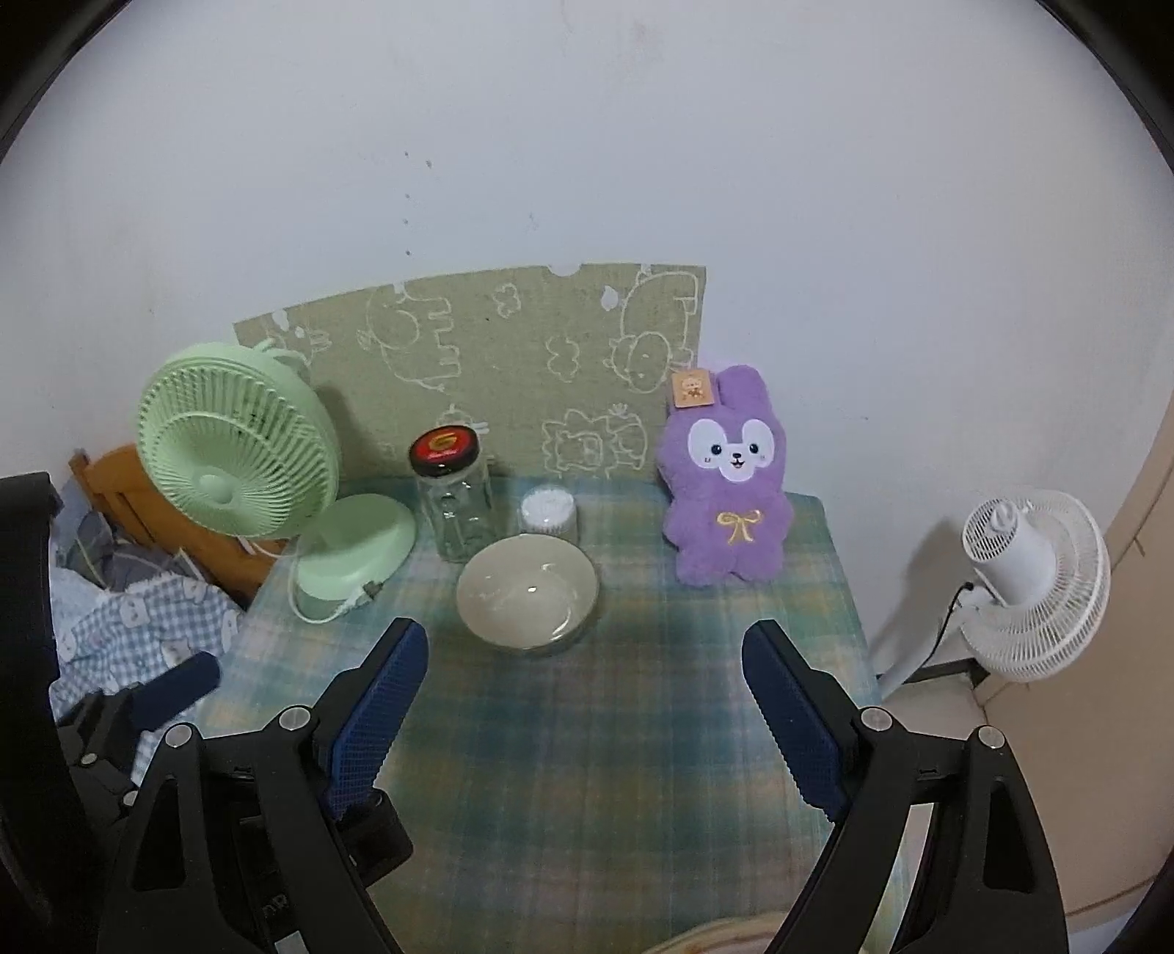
Input: Work out whether the green desk fan or the small orange tag located at <690, 385> is the more distant one. Answer in a sentence.
Output: That's the small orange tag.
Input: Quick question, how long is the purple plush rabbit? Tell me briefly.
Output: close to 202 mm
Input: Distance from the purple plush rabbit located at <723, 455> to the green desk fan located at <238, 442>? Answer in a sentence.
Output: My estimate is 417 mm.
